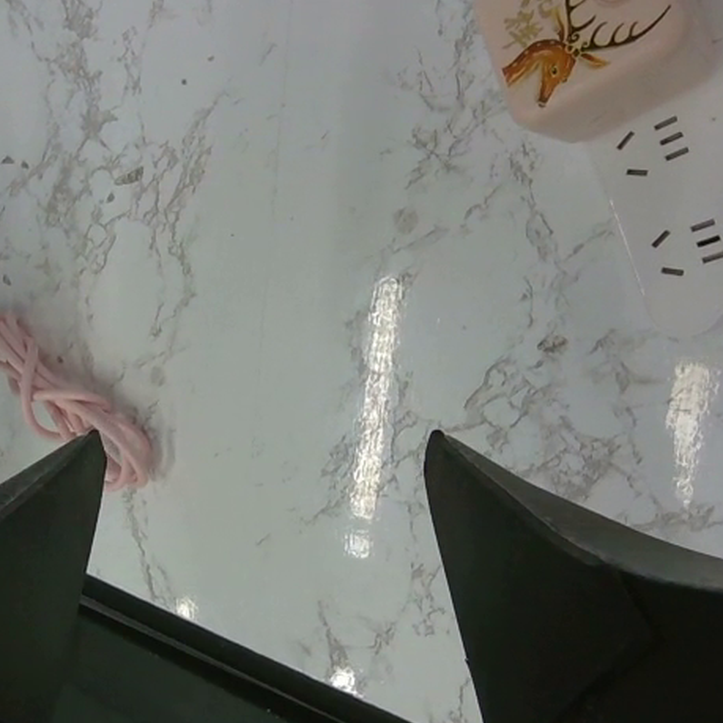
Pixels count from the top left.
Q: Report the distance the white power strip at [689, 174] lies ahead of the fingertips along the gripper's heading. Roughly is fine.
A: 12 centimeters
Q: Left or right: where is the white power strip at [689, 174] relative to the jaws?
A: right
